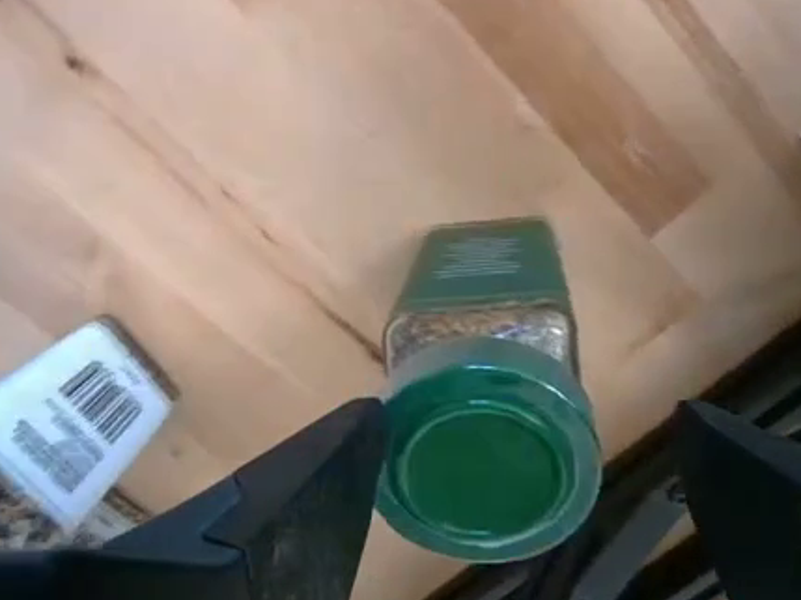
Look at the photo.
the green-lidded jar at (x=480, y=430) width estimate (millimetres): 37
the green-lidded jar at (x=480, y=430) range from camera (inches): 4.2
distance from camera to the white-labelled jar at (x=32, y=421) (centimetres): 16.4
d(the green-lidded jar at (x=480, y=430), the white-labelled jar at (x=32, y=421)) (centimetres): 13.5
